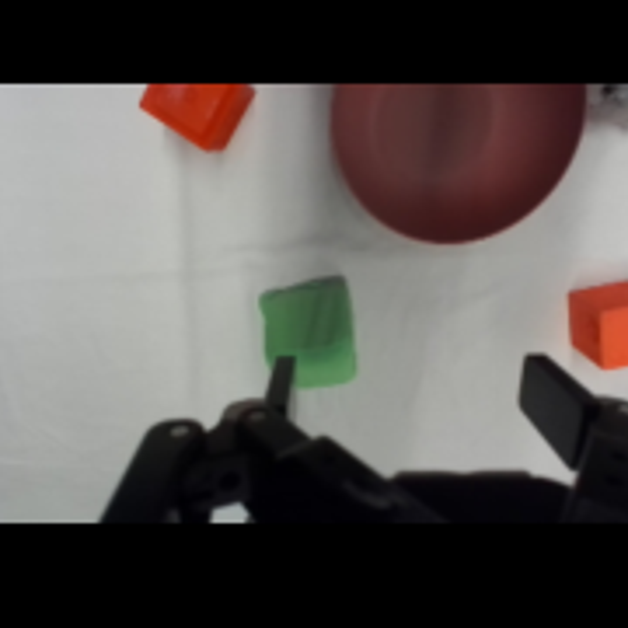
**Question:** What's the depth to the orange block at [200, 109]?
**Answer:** about 300 mm

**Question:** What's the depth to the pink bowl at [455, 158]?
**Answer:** about 342 mm

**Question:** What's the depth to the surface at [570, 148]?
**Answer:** about 289 mm

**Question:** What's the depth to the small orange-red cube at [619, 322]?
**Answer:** about 330 mm

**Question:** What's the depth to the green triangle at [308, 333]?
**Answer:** about 367 mm

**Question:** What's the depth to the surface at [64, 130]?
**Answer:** about 360 mm

